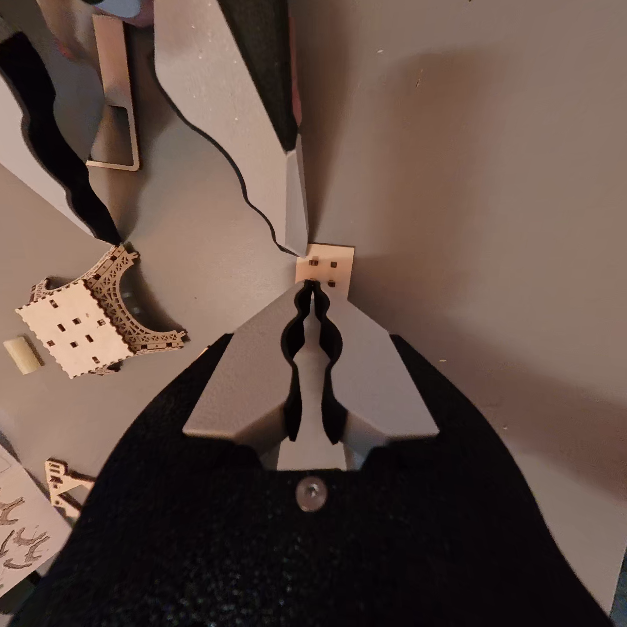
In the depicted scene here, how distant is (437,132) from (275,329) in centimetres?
12.2

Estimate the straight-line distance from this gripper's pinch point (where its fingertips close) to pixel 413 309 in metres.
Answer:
0.06

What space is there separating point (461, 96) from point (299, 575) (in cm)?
17.7

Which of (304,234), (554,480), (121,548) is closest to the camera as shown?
(121,548)

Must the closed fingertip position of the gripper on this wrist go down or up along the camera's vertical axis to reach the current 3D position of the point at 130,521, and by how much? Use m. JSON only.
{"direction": "down", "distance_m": 0.053}

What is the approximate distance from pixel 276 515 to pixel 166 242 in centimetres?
15.6

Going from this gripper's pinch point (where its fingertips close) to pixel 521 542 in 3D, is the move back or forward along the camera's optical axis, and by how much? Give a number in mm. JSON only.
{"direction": "back", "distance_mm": 105}

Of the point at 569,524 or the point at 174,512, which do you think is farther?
the point at 569,524

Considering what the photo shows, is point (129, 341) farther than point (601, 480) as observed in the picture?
No

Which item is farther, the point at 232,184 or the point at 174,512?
the point at 232,184

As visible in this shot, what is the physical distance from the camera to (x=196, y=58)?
66 mm

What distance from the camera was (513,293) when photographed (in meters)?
0.15

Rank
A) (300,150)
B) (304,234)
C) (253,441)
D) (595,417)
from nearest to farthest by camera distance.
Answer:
(253,441), (300,150), (304,234), (595,417)

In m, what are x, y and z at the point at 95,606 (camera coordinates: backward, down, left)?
(-0.038, 0.042, 0.031)

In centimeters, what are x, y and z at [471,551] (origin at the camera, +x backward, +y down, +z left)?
(-4.3, 3.9, -2.6)

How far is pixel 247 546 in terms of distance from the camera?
4.4 cm

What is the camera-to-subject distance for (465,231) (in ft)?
0.47

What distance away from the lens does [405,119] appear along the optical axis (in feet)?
0.41

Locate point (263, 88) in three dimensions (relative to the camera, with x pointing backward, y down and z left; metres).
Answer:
(-0.071, -0.060, 0.014)

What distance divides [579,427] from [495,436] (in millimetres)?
185

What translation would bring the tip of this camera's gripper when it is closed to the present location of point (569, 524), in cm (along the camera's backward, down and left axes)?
(-5.9, 18.4, -20.6)

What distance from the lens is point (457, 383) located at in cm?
17.5

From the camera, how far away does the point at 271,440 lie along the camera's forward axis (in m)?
0.07

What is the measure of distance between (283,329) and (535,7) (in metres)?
0.17

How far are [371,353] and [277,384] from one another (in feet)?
0.11

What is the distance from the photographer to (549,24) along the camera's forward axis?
0.365ft

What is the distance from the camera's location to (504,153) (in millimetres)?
128
